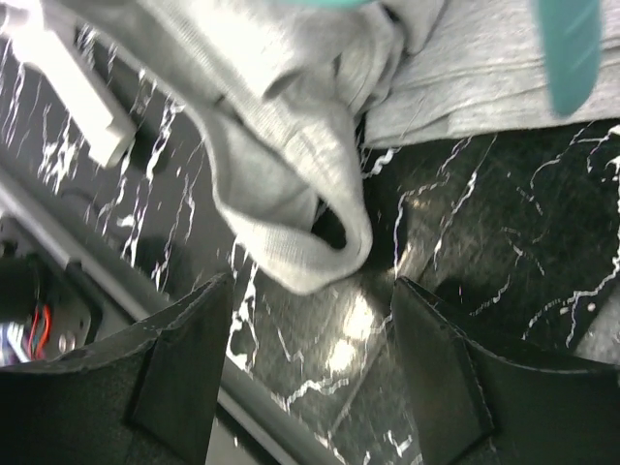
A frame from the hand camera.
Estimate the real-world distance between the surface at (84, 325) and the black marbled table near (484, 223). approximately 30.0 cm
Check which of the surface at (84, 325) and the surface at (602, 127) is farther from the camera. the surface at (84, 325)
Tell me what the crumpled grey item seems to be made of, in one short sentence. It seems to be made of soft fabric.
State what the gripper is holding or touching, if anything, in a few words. Nothing, as far as can be seen.
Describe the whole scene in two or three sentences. A crumpled grey cloth lies on a glossy black surface with white marble-like veins, with part of it folded into a loop. Blurry teal shapes show at the top, a white object is at the upper left, and something dark with a bit of red is at the left edge. Two dark gripper fingers reach in from the bottom, and small bright reflections speckle the view.
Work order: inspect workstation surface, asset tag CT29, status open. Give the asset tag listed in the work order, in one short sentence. The asset tag is CT29.
Is the black marbled table near (484, 223) more distant from the camera than 9.4 cm? yes
